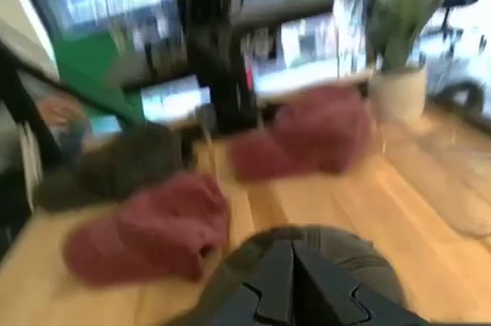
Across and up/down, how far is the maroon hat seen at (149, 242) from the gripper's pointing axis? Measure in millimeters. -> Left 139 millimeters, down 135 millimeters
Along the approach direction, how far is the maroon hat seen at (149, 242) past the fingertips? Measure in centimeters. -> Around 25.4 centimeters
